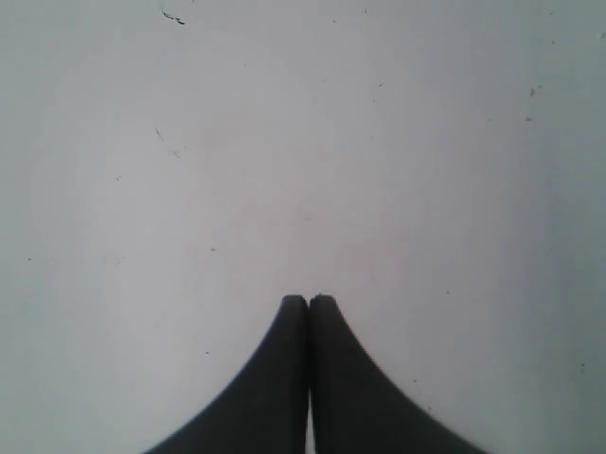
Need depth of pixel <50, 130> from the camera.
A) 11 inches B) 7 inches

A

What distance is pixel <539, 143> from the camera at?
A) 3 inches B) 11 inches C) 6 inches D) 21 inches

B

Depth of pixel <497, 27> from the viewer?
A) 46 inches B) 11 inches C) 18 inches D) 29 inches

B

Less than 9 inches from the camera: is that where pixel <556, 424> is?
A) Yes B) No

B

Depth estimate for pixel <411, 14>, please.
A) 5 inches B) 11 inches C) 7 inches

B

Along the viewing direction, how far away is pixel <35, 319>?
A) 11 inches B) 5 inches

A

